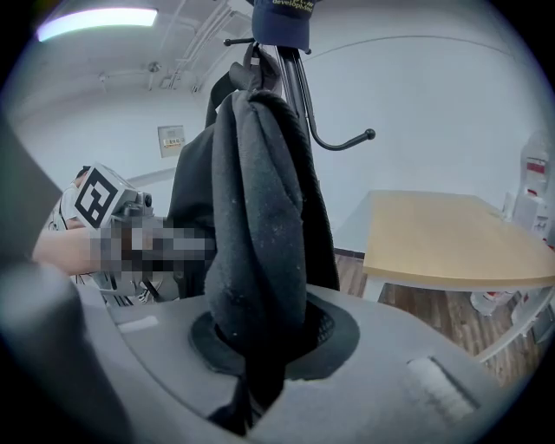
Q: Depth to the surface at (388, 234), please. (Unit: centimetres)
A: roughly 39.9 cm
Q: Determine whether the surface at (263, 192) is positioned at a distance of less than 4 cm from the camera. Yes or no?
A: no
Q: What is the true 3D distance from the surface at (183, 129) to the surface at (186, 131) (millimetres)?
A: roughly 69 mm
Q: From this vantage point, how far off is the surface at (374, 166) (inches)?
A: roughly 36.0 in
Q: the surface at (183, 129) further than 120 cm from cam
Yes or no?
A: yes
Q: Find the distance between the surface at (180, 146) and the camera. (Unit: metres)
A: roughly 1.763 m
